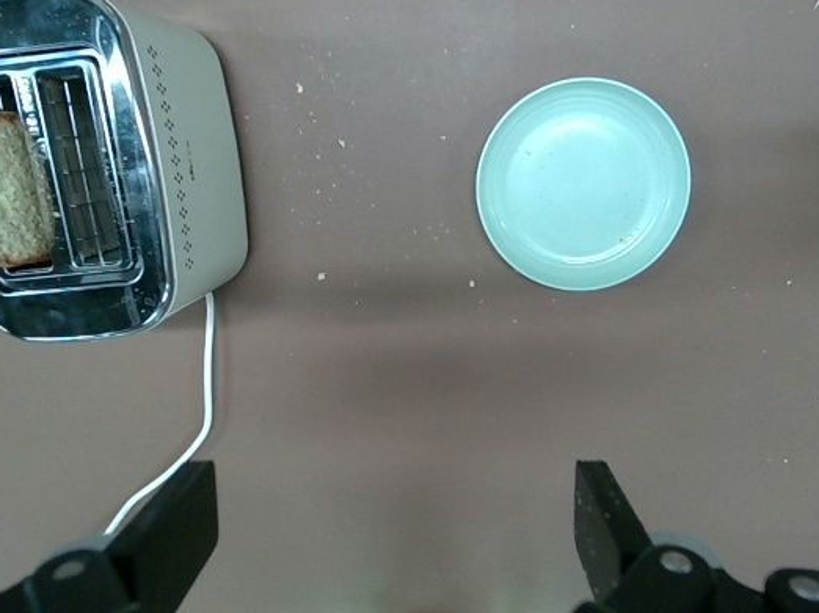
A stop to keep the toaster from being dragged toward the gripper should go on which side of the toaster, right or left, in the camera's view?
right
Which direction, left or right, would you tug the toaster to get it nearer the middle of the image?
right
